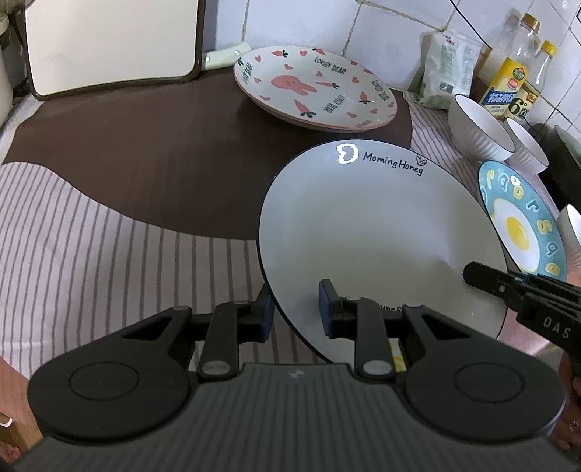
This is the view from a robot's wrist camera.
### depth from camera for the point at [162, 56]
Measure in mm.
253 millimetres

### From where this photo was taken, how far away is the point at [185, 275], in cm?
17.8 centimetres

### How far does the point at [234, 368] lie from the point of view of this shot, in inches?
2.5 inches

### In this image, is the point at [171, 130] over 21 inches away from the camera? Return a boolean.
false

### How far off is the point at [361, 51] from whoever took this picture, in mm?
340 millimetres

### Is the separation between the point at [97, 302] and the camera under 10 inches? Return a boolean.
true

